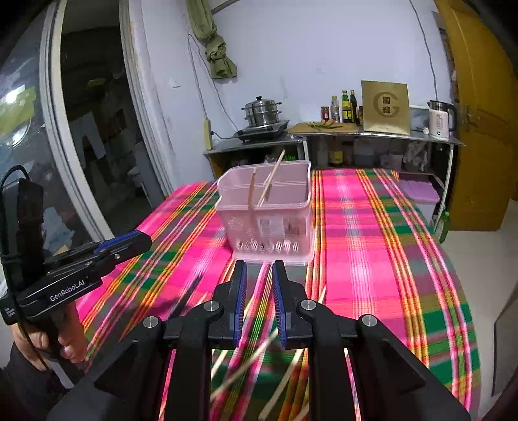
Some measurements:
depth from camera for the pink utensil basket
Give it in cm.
29.5 cm
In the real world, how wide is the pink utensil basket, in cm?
13.9 cm
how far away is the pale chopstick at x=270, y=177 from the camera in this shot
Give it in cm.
29.7 cm
